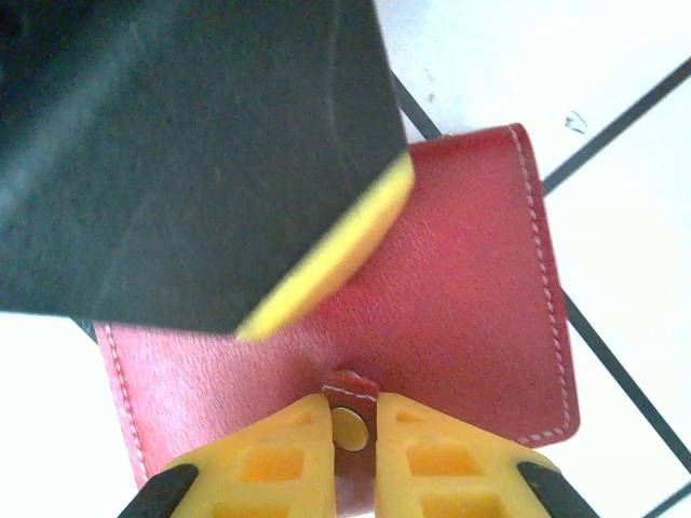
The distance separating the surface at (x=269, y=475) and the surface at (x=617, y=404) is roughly 10.3 cm.
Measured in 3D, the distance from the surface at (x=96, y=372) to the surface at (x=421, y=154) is 10.2 cm.
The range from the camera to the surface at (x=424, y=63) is 10.4 cm.
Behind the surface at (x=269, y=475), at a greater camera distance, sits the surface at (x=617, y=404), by 4.9 cm.
